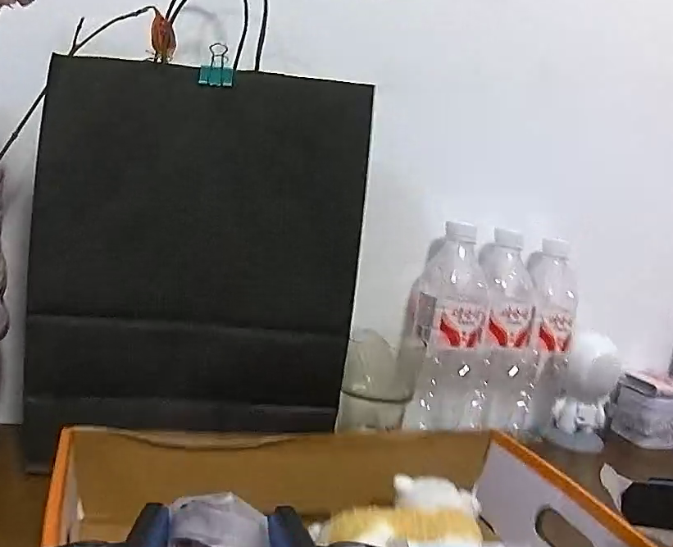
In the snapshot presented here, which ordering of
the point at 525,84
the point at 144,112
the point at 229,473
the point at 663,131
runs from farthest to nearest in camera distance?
the point at 663,131 > the point at 525,84 > the point at 144,112 > the point at 229,473

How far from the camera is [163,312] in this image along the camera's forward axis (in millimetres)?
452

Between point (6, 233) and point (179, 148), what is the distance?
18.8 centimetres

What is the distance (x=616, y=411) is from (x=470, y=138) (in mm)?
408

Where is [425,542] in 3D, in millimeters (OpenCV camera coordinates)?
(51, 138, 299)

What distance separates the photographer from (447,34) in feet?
2.013

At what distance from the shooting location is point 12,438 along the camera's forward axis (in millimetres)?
474

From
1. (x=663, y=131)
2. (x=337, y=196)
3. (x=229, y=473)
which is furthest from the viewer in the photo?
(x=663, y=131)

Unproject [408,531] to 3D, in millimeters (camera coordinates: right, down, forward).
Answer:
(46, 145, 330)

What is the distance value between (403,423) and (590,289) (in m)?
0.310

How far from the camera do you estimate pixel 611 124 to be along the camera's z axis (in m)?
0.699

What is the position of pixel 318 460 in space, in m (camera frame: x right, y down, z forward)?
(-0.011, 0.131, 0.420)

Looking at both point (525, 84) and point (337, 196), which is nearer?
point (337, 196)

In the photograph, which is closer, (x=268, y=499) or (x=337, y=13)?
(x=268, y=499)

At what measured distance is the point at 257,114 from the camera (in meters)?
0.461

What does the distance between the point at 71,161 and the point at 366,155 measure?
0.223 m

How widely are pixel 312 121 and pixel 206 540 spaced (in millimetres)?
388

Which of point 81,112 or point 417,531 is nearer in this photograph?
point 417,531

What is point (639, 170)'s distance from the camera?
2.376 ft

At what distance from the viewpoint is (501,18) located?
63.1 centimetres

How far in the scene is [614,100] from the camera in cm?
69.6

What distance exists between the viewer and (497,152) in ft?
2.140

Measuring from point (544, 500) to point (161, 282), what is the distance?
1.074 ft
